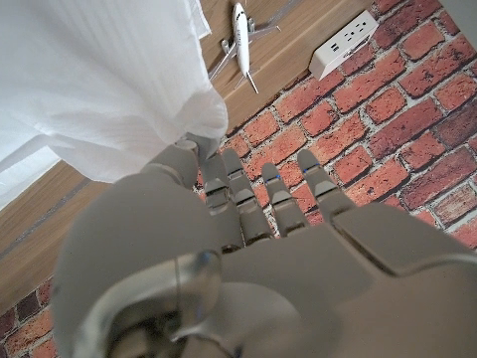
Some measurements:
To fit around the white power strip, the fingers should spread 5.8 cm.
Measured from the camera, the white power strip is 50.0 cm away.
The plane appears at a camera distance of 30.4 cm.
